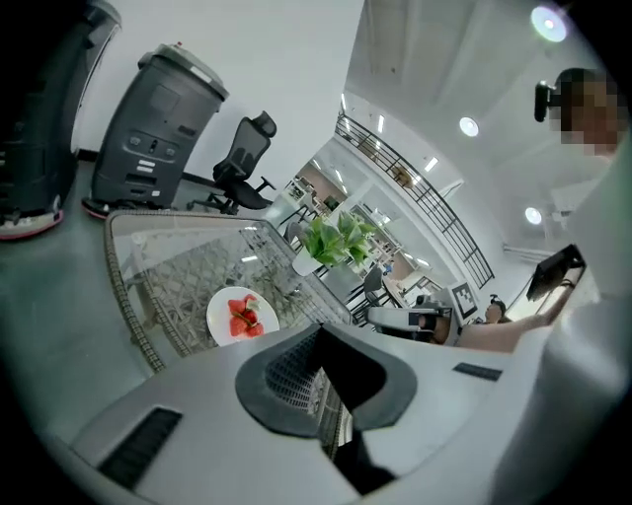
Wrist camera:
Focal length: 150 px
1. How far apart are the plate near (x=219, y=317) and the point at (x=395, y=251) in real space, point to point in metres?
4.8 metres
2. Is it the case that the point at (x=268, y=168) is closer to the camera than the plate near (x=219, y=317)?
no
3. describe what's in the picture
A wide-angle view from a gripper over a glass-topped woven table with a dish of red pieces and a leafy plant, with large dark machines, an office chair and a person with a blurred face in a bright indoor space.
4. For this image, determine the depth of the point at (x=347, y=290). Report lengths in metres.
3.0 metres
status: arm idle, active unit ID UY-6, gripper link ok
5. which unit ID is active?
The active unit ID is UY-6.
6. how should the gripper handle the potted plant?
Grip it gently by the pot, keep it upright and avoid crushing the leaves.
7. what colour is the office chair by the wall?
Black
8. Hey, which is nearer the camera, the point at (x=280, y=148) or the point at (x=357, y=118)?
the point at (x=280, y=148)
